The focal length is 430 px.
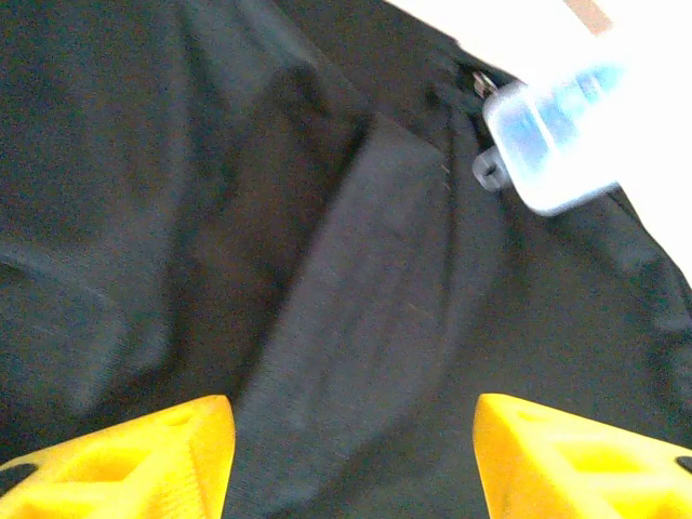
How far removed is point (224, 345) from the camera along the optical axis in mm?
159

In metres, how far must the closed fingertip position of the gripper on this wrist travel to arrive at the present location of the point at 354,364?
0.076

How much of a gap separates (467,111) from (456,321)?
11.4cm

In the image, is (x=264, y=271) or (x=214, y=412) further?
(x=264, y=271)

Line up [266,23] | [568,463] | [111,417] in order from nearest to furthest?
[568,463] → [111,417] → [266,23]

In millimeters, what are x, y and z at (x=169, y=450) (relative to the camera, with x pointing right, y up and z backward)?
(-28, -31, -67)

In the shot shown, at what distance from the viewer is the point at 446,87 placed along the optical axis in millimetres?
226

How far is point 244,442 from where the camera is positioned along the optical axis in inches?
5.68

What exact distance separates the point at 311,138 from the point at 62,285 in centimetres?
11.5

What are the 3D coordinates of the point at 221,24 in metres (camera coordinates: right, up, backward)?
(-0.057, 0.106, -0.190)

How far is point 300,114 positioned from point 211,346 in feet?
0.357

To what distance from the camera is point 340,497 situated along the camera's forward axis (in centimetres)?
15.9

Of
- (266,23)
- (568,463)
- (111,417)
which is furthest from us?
(266,23)

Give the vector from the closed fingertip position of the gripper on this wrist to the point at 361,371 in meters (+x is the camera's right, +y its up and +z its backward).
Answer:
(0.004, -0.010, -0.077)

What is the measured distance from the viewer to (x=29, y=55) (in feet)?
0.525

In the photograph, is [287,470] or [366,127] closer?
[287,470]

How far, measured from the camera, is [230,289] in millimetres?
165

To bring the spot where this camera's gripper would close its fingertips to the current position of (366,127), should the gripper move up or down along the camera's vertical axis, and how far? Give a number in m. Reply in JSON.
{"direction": "up", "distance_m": 0.097}

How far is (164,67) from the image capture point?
0.588 ft

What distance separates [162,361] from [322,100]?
0.423 feet

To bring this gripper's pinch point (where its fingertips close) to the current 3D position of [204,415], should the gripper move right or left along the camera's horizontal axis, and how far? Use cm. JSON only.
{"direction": "left", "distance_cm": 2.8}

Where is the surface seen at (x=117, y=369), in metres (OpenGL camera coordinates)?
(-0.074, -0.036, -0.137)

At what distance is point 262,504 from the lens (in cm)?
14.8

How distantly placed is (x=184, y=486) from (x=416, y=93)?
0.682 feet

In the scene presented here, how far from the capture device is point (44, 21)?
16.7 centimetres

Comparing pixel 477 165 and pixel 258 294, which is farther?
pixel 477 165

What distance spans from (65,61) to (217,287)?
0.350ft
